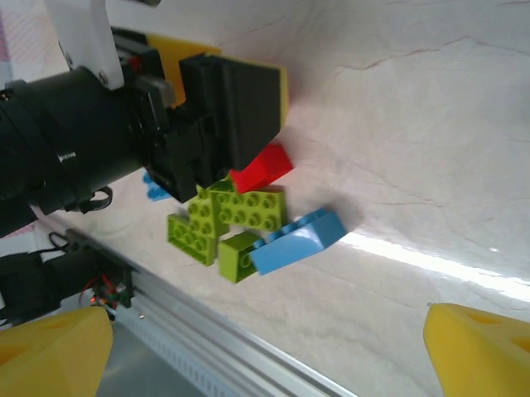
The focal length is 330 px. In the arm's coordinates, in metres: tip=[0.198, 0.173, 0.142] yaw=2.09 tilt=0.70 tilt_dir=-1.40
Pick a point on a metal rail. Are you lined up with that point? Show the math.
Metal rail: pixel (206, 330)
Spot straight below the gripper: (403, 215)
Error right in the image ≈ -0.196 m
Error up in the image ≈ -0.170 m
Image right, in the arm's axes = (cos(yaw), sin(yaw)) = (cos(2.09), sin(2.09)) = (-0.496, 0.868)
Image up, in the arm's axes = (-sin(yaw), cos(yaw)) = (-0.868, -0.496)
Move = error right * image right + error up * image up = -0.196 * (-0.496, 0.868) + (-0.170) * (-0.868, -0.496) = (0.245, -0.086) m
Target = tip + move = (0.198, 0.173) + (0.245, -0.086) = (0.443, 0.087) m
Distance to move = sqrt(0.245^2 + (-0.086)^2) = 0.260 m
Lined up (within 0.02 m)? 0.260 >= 0.02, so no
